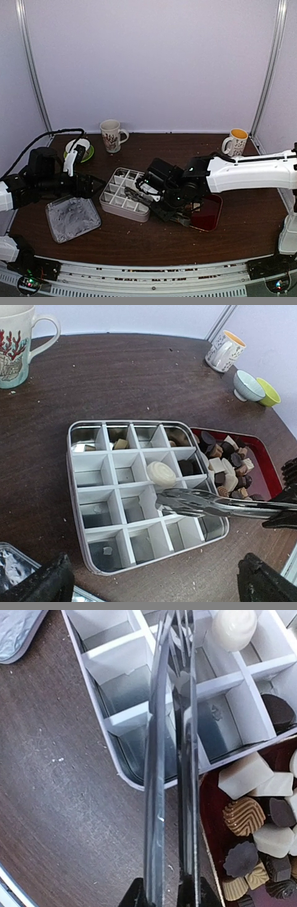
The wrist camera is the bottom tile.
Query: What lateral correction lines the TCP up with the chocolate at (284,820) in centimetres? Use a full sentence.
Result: The side-to-side move that centers the gripper on the chocolate at (284,820) is 9.2 cm right.
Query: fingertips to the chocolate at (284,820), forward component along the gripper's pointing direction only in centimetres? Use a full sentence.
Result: Along the gripper's pointing direction, the chocolate at (284,820) lies ahead of the fingertips by 6.8 cm.
